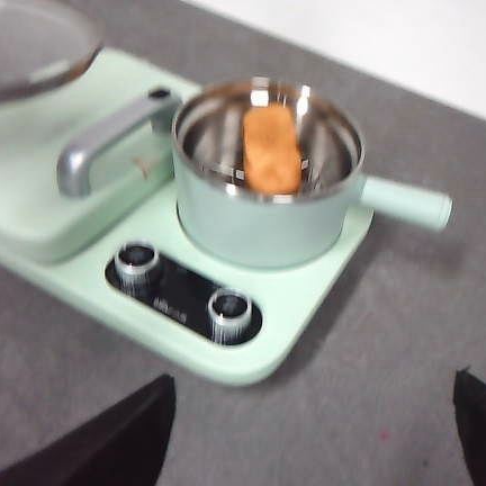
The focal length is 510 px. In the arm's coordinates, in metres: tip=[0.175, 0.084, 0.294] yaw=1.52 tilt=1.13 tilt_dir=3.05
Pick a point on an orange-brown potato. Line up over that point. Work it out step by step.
Orange-brown potato: pixel (272, 147)
Going straight down, the gripper lands: below the picture
Offset right in the picture ≈ -0.022 m
Offset up in the picture ≈ 0.289 m
Picture right, in the arm's axes = (cos(yaw), sin(yaw)) = (cos(1.52), sin(1.52)) = (0.051, 0.999)
Picture up, in the arm's axes = (-sin(yaw), cos(yaw)) = (-0.999, 0.051)
Move = offset right × picture right + offset up × picture up = -0.022 × (0.051, 0.999) + 0.289 × (-0.999, 0.051) = (-0.290, -0.007) m
Goal = tip + move = (0.175, 0.084) + (-0.290, -0.007) = (-0.115, 0.077) m
Length of the move = √((-0.290)² + (-0.007)²) = 0.290 m
Lined up before the move (within 0.02 m)? 0.290 ≥ 0.02, so no
